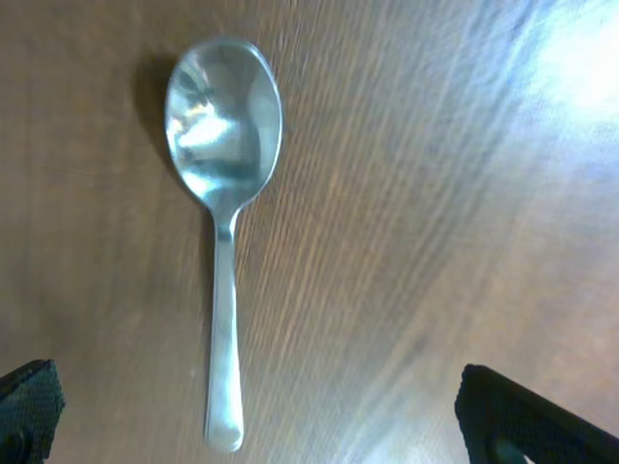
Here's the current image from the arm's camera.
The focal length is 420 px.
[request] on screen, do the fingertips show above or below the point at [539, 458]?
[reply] In the picture, the fingertips are above the point at [539, 458].
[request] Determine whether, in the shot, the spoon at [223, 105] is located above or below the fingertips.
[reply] The spoon at [223, 105] appears above the fingertips in the shot.
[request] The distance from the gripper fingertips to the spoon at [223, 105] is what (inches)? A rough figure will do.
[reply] The spoon at [223, 105] lies roughly 4in from the fingertips.
